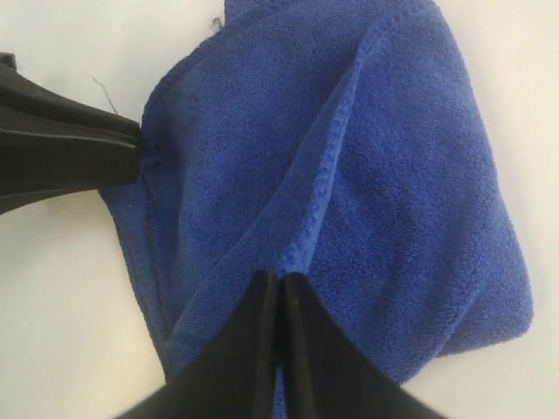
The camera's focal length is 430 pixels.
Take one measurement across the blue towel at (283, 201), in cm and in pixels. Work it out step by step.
Actual size ≈ 17.6 cm
Edges: (123, 251), (487, 139)
Size in pixels = √((487 - 123)² + (251 - 139)²) = 381 px
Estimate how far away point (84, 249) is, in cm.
23.8
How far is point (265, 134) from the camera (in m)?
0.187
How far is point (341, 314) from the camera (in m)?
0.172
